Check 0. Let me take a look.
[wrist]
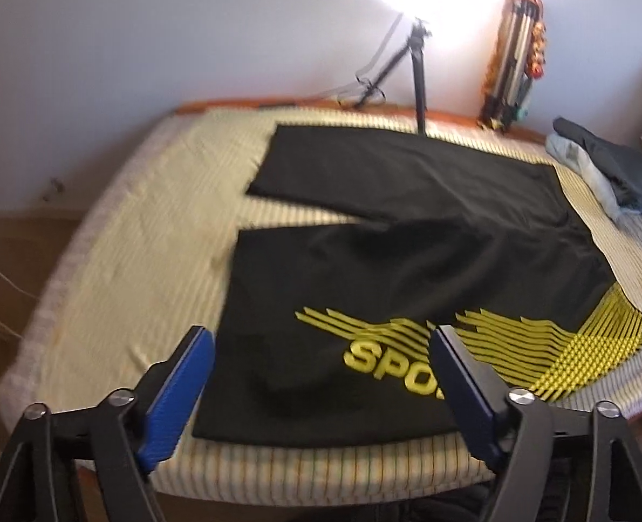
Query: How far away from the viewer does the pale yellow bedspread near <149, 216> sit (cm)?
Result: 35.1
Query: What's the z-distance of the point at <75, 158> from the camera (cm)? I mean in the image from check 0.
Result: 68.7
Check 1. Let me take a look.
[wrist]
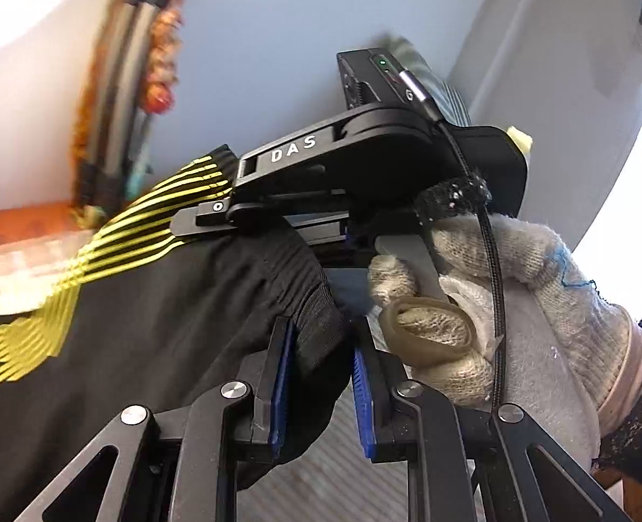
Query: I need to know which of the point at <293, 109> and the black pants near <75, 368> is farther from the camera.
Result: point at <293, 109>
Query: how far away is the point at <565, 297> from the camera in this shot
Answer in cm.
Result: 11.0
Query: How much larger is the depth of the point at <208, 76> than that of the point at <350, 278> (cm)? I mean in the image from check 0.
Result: 27.4
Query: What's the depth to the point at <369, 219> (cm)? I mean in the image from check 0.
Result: 35.2
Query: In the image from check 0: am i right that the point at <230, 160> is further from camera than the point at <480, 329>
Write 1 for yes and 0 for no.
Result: 1
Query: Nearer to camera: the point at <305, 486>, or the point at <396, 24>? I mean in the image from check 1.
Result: point at <305, 486>
